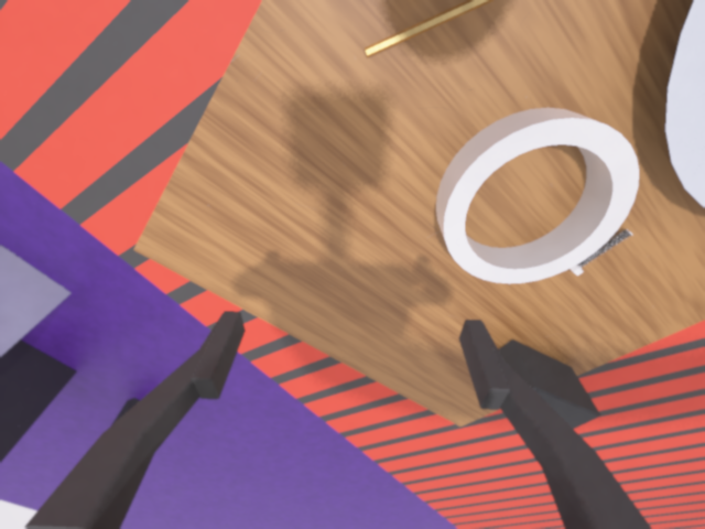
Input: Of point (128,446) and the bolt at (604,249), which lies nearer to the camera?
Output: Point (128,446).
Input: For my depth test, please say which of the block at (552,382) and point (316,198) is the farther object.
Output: The block at (552,382).
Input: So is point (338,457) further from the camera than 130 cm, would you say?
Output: Yes.
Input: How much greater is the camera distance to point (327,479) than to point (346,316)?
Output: Roughly 204.4 cm.
